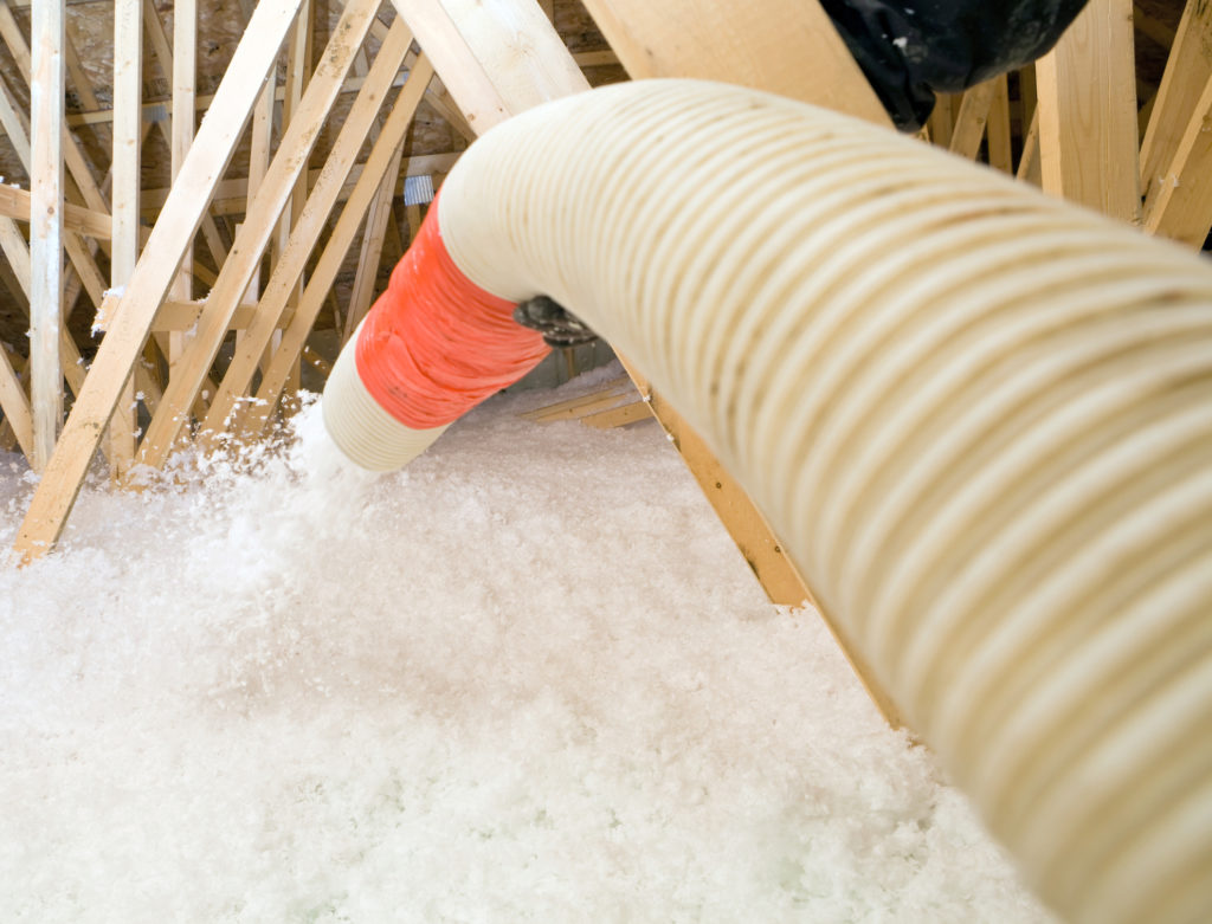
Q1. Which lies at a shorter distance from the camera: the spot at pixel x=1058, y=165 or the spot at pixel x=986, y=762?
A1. Going with the spot at pixel x=986, y=762.

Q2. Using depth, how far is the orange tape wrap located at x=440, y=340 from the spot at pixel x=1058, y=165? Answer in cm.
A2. Best guess: 45.7 cm.

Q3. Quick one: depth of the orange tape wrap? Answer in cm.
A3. Depth: 80.3 cm.

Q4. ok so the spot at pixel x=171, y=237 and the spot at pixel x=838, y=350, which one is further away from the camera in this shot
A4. the spot at pixel x=171, y=237

